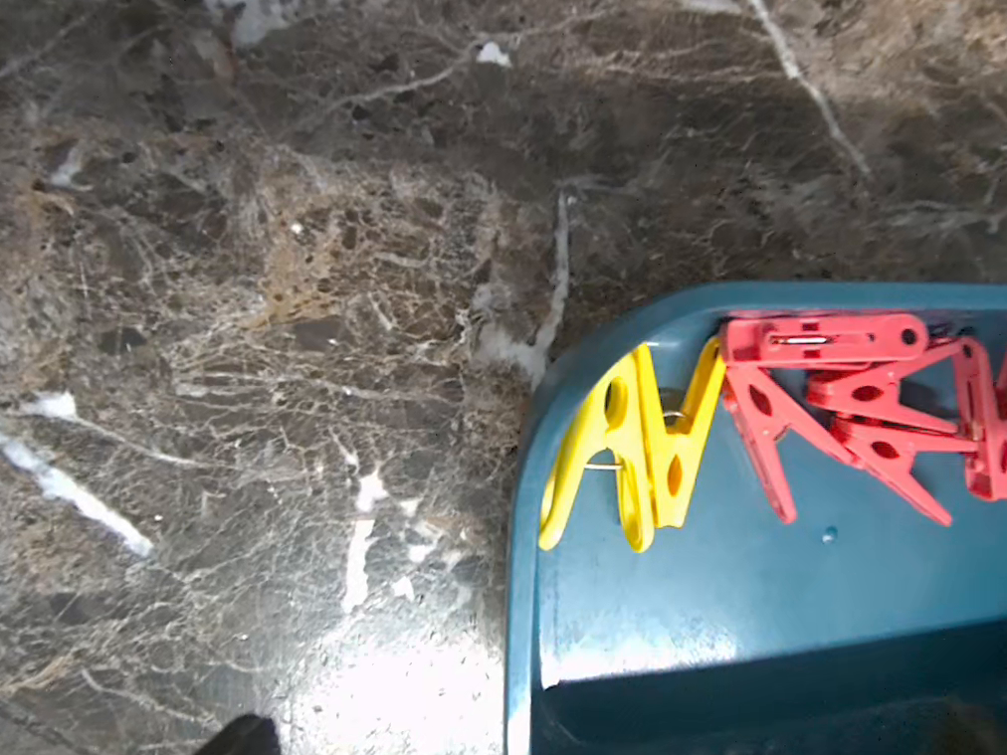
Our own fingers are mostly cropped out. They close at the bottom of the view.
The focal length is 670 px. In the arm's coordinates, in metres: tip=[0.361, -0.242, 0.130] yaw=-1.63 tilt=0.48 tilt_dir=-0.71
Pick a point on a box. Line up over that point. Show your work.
Box: pixel (796, 609)
Where the gripper would land: (534, 603)
Error right in the image ≈ 0.105 m
Error up in the image ≈ -0.044 m
Image right, in the arm's axes = (cos(yaw), sin(yaw)) = (cos(-1.63), sin(-1.63)) = (-0.059, -0.998)
Image up, in the arm's axes = (-sin(yaw), cos(yaw)) = (0.998, -0.059)
Move = error right * image right + error up * image up = 0.105 * (-0.059, -0.998) + (-0.044) * (0.998, -0.059) = (-0.050, -0.102) m
Target = tip + move = (0.361, -0.242) + (-0.050, -0.102) = (0.311, -0.344) m
Distance to move = sqrt((-0.050)^2 + (-0.102)^2) = 0.114 m
Lined up to begin with (within 0.02 m)? 0.114 >= 0.02, so no
